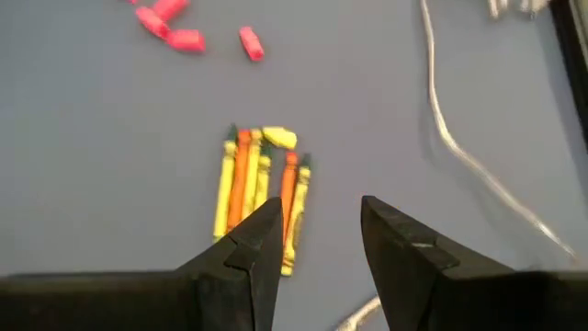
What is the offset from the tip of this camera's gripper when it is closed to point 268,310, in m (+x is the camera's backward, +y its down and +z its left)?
(0.027, 0.021, 0.017)

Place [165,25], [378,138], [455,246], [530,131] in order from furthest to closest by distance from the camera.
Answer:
[530,131], [378,138], [165,25], [455,246]

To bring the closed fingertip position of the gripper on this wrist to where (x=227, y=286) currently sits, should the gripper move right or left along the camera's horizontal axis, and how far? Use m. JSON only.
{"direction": "left", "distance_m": 0.022}

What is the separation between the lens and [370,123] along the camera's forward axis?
0.26 metres

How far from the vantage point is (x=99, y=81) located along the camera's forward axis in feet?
0.68

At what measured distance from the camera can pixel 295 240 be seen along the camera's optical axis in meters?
0.22

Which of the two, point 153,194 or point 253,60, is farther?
point 253,60

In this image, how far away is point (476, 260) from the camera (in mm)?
62

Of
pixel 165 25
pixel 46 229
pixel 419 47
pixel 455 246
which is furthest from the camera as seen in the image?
pixel 419 47

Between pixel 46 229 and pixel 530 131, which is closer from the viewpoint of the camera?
pixel 46 229

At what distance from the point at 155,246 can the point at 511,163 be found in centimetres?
32.7

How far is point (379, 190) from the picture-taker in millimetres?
252

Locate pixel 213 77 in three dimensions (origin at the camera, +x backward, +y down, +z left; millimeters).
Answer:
(-228, -66, 61)

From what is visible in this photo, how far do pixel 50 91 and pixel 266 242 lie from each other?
20.9cm

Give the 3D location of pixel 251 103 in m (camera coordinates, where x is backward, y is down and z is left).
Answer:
(-0.233, -0.047, 0.033)

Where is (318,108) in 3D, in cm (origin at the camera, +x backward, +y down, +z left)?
(-24.7, -4.6, -2.0)

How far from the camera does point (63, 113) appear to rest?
0.650 feet

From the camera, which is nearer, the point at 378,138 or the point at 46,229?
the point at 46,229

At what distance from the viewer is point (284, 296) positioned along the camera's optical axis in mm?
219

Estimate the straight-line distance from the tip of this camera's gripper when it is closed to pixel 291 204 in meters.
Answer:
0.12

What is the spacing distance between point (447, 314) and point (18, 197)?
239 millimetres

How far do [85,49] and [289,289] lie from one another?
0.736ft

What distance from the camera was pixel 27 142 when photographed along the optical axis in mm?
190

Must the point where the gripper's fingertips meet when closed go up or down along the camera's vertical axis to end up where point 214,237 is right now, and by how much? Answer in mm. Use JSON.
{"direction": "down", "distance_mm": 33}

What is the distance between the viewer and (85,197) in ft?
0.64

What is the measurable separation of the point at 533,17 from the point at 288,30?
28.7cm

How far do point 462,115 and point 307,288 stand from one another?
0.22 metres
